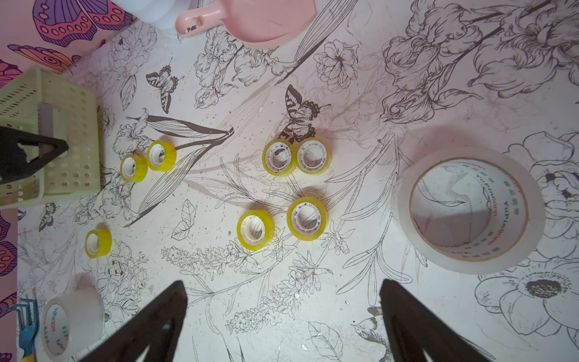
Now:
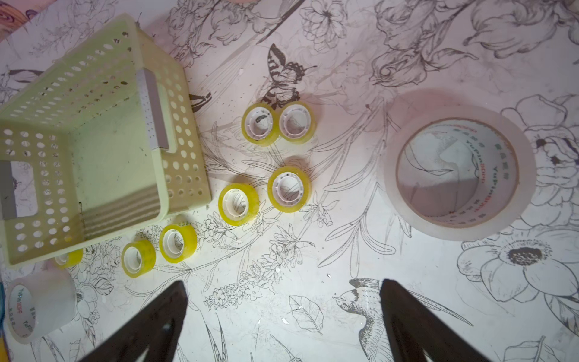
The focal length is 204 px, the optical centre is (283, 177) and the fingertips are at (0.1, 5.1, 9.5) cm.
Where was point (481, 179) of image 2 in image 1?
[493, 212]
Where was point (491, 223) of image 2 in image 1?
[505, 257]
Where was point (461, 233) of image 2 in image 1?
[476, 266]
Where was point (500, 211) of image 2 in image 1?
[513, 246]
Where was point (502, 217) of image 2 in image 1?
[516, 252]
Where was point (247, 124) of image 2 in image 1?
[267, 157]
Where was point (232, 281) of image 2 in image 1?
[252, 306]
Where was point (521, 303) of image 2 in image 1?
[544, 337]
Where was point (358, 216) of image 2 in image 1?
[374, 244]
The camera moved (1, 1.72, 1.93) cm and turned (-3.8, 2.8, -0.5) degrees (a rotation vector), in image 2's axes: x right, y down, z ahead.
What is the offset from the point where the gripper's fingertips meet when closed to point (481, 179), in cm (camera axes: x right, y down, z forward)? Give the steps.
Match in image 1: (493, 212)
Lens distortion: small, but non-square pixels can throw off triangulation
Depth: about 18.4 cm
Right of the camera = (x - centre x) * depth / focal length = (481 - 283) * 18.4 / 204 = 17.9 cm
Down from the camera = (y - centre y) * depth / focal length = (179 - 177) * 18.4 / 204 = 0.2 cm
Offset = (right, down, depth) - fingertips = (17.9, 0.2, 18.4) - (0.1, 5.1, 9.5) = (17.8, -4.9, 8.9) cm
If I closed now, would that point be between the fingertips? no
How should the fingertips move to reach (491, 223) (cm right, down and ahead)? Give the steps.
Match in image 1: (505, 257)
Lens distortion: small, but non-square pixels can throw off triangulation
Depth: about 15.0 cm
Right of the camera: about 15.3 cm
Down from the camera: about 3.1 cm
Offset = (right, down, depth) - fingertips = (15.3, 3.1, 15.0) - (0.1, 5.1, 9.5) = (15.2, -2.0, 5.5) cm
If I closed now, would that point be between the fingertips? no
